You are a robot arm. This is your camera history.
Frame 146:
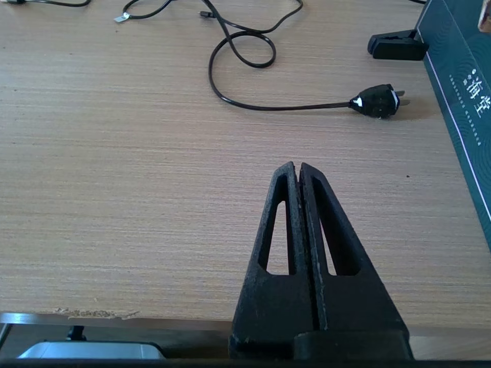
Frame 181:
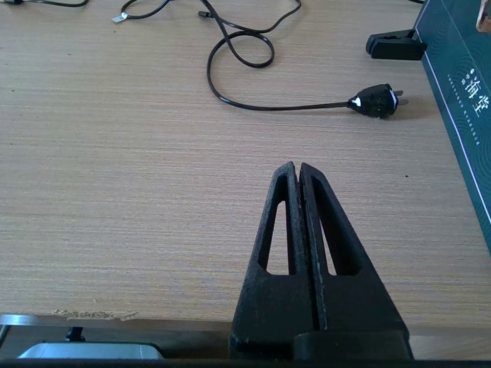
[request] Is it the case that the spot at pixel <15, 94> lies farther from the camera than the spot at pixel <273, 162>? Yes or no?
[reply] yes
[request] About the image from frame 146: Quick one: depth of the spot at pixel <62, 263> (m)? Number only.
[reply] 0.246
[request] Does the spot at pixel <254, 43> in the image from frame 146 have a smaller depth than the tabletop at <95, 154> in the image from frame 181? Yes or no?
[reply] no
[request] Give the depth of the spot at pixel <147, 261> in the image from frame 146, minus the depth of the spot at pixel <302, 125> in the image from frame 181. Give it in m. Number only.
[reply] -0.068
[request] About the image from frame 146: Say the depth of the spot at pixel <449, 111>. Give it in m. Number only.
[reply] 0.305
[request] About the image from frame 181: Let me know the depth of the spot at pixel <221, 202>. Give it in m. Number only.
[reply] 0.269
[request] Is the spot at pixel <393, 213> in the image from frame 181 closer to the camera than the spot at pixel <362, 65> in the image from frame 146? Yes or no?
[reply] yes
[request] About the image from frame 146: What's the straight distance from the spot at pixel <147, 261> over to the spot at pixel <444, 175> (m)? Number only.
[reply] 0.256
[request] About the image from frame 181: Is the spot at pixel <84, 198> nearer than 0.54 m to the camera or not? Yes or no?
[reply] yes
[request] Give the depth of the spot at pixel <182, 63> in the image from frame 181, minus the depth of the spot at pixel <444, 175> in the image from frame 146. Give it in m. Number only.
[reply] 0.085
